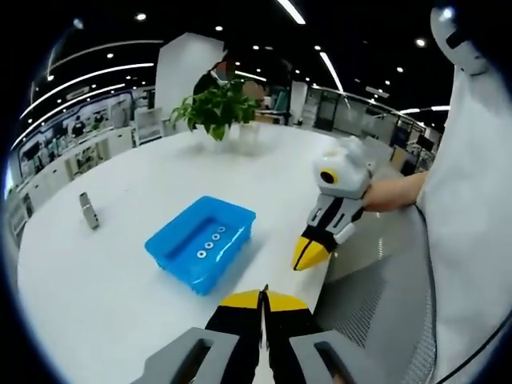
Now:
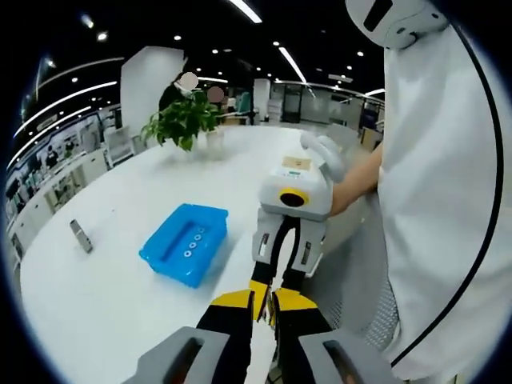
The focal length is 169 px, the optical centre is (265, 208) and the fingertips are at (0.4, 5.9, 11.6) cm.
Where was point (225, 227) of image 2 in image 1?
[248, 231]
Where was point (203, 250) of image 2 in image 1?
[220, 252]
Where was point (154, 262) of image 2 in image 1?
[161, 258]
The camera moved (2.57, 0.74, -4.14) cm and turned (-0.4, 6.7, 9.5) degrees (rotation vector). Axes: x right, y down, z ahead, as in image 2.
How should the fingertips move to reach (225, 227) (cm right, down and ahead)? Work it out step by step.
In image 1: (248, 231)
Lens distortion: small
With the camera's turn undone = (248, 231) rotated by (0.4, -6.7, -9.5) degrees = (232, 234)
Parallax in x = 232 - 225 = 7 px, too small to triangulate
Depth ≈ 34.6 cm
Right of the camera ≈ -8.4 cm
Down from the camera ≈ 4.0 cm
Offset = (right, down, depth) - fingertips = (-8.4, 4.0, 34.6) - (0.4, 5.9, 11.6) = (-8.8, -1.9, 23.0) cm
Between the fingers? no
